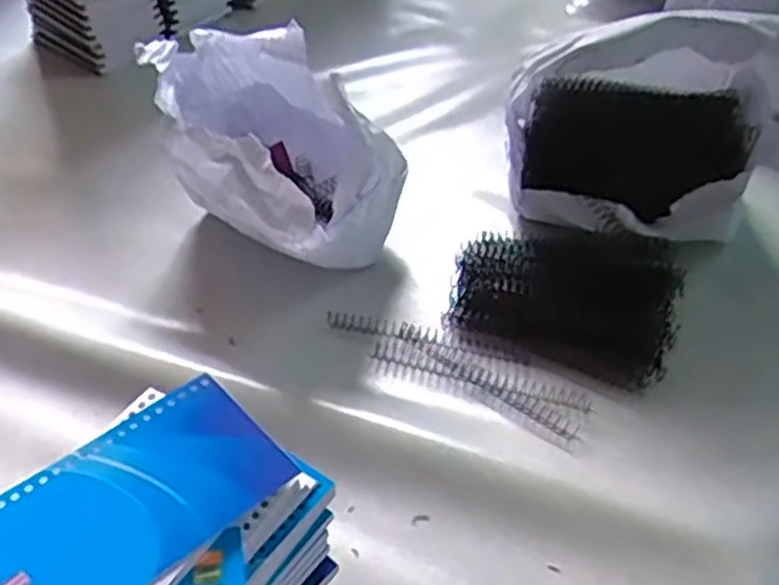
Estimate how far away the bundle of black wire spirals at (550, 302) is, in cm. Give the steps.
Edges: (455, 259), (679, 327)
Actual size: about 17.2 cm
Size in the image = sqrt((679 - 455)^2 + (327 - 259)^2) = 234 px
Focal length: about 810 px
Depth = focal length * actual size / size in the image = 810 * 17.2 / 234 = 59.5 cm
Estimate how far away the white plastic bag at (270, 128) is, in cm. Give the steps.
Edges: (189, 33), (374, 262)
Actual size: about 22.9 cm
Size in the image = sqrt((374 - 189)^2 + (262 - 33)^2) = 294 px
Depth = focal length * actual size / size in the image = 810 * 22.9 / 294 = 63.1 cm
